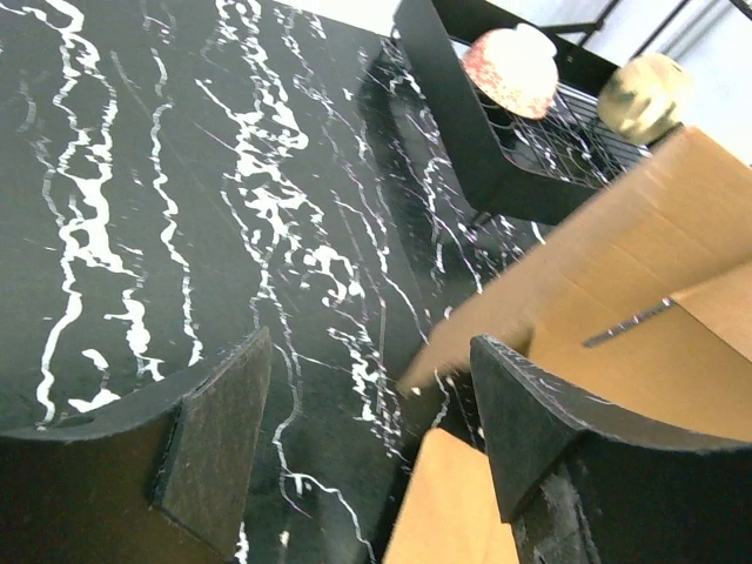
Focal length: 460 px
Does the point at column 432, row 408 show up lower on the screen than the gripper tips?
yes
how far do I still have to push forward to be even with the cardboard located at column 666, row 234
~60 mm
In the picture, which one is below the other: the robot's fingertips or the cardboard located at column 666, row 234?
the robot's fingertips
